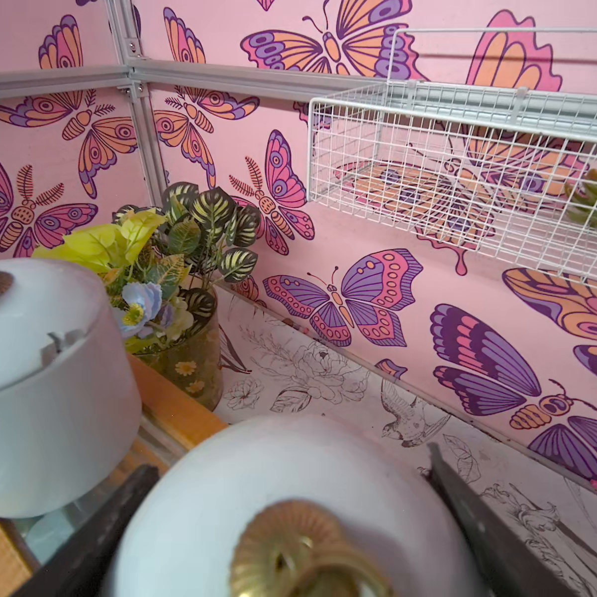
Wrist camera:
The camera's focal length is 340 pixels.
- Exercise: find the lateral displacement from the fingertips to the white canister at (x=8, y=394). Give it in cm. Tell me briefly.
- 9.0 centimetres to the left, more or less.
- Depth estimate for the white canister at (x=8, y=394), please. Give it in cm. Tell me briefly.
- Close to 10.6 centimetres.
